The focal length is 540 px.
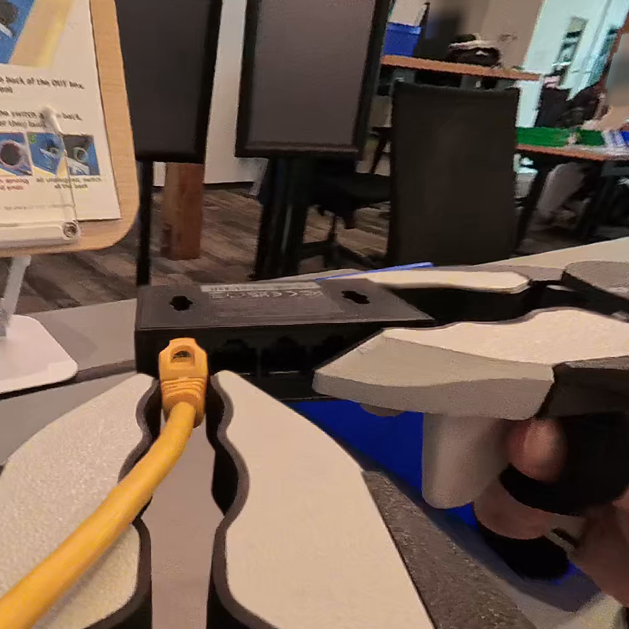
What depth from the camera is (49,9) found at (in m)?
0.420

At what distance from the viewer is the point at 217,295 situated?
0.159m

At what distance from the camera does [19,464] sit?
0.083 metres

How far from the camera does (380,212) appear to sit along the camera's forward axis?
5.533 metres

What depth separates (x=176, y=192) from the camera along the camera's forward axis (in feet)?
10.537

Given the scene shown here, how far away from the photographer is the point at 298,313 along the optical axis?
157 millimetres

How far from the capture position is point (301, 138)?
1.048 m

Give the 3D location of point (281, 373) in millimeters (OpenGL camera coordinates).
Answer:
(-10, -18, -156)

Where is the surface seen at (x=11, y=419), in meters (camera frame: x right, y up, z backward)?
(-0.243, -0.083, -0.387)

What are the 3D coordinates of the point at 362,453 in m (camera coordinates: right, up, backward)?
(0.037, -0.115, -0.446)

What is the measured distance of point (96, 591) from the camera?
6.2 cm

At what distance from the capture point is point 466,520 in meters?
0.387
